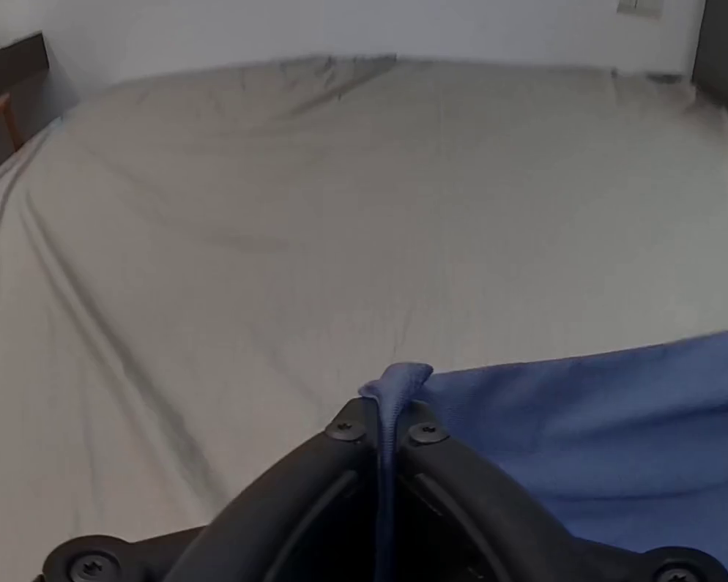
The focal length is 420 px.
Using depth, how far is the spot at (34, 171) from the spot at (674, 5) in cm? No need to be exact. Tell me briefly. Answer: It's about 182 cm.
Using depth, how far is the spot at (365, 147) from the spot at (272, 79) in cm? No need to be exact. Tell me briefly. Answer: It's about 49 cm.
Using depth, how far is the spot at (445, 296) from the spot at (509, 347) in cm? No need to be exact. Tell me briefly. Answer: It's about 8 cm.
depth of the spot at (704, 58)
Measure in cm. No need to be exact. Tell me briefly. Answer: Around 89 cm.
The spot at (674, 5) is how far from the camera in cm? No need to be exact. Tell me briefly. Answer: About 86 cm.
